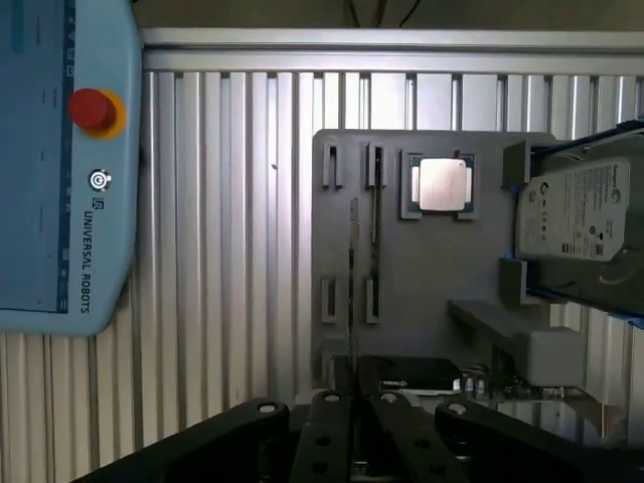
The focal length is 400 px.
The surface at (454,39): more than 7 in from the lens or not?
yes
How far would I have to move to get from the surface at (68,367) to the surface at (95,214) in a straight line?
5.9 in
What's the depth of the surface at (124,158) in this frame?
11.7 in
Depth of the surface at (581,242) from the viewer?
9.8 in
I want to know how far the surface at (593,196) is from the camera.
9.4 in
